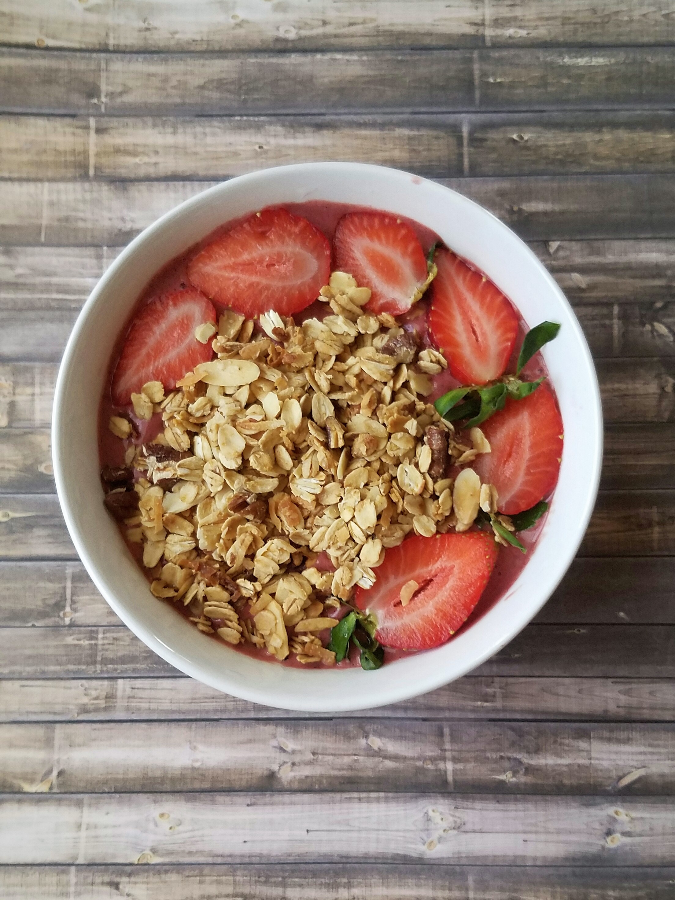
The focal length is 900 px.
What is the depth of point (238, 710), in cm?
28.9
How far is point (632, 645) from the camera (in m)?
0.290
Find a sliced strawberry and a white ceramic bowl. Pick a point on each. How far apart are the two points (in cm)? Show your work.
Sliced strawberry: pixel (437, 590), depth ≈ 25.7 cm
White ceramic bowl: pixel (93, 370), depth ≈ 26.0 cm
Gap in the image plane ≈ 11.8 cm
Depth gap = 26.0 − 25.7 = 0.3 cm
Distance = √(gap in the image plane² + depth gap²) = √(11.8² + 0.3²) = 11.8 cm
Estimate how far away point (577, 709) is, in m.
0.289
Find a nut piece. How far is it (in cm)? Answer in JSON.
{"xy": [228, 372], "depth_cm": 25.9}
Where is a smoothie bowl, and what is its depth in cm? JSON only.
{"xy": [328, 437], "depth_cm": 25.9}
